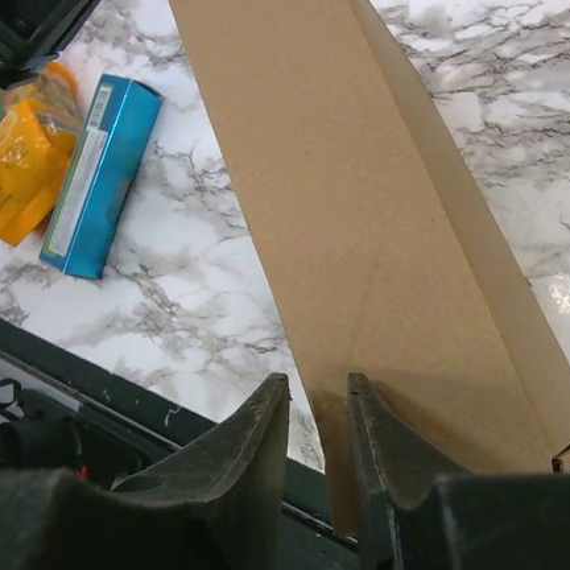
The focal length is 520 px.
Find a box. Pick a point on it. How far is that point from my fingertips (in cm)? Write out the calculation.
Where the fingertips would meet: pixel (318, 388), depth ≈ 14.9 cm
Box: pixel (127, 106), depth ≈ 46.8 cm
Forward = object depth − fingertip depth = 46.8 − 14.9 = 31.9 cm
Right of the fingertips ≈ -18.7 cm
Down from the fingertips ≈ -21.4 cm
Total distance = √(forward² + right² + down²) = √(31.9² + (-18.7)² + (-21.4)²) = 42.7 cm
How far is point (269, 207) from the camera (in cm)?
16.6
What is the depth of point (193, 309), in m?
0.439
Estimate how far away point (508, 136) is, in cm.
32.5
